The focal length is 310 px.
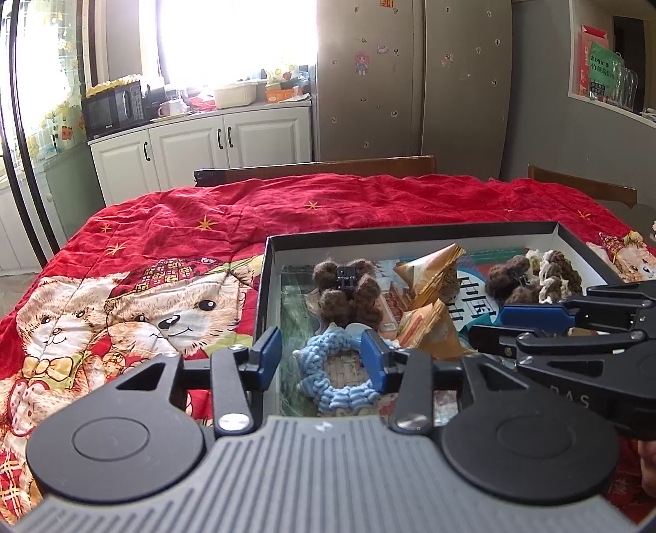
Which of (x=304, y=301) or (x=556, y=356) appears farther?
(x=304, y=301)

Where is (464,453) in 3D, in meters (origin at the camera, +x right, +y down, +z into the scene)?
(0.027, 0.038, 0.046)

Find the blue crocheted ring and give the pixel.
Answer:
[333, 371]

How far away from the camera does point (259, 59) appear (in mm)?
1605

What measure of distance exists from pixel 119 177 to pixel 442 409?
6.480 ft

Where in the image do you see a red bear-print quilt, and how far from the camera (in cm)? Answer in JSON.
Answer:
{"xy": [163, 254], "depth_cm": 30.1}

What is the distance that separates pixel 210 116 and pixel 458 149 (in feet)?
4.095

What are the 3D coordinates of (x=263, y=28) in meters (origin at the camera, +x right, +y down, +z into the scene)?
(-0.393, -1.466, 1.493)

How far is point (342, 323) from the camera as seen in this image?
0.197m

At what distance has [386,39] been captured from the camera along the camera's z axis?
961 millimetres

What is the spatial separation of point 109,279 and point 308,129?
1.414 meters

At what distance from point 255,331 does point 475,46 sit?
4.732ft

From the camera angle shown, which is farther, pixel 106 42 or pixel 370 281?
pixel 106 42

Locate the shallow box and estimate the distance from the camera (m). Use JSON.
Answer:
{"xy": [410, 231], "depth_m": 0.263}

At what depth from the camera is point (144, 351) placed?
0.195 meters

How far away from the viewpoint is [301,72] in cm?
150.8

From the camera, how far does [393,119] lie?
1156mm

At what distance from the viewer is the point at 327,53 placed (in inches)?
38.82

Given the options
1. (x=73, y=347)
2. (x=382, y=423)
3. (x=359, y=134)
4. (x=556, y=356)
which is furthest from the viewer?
(x=359, y=134)

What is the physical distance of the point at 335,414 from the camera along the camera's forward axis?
0.143m
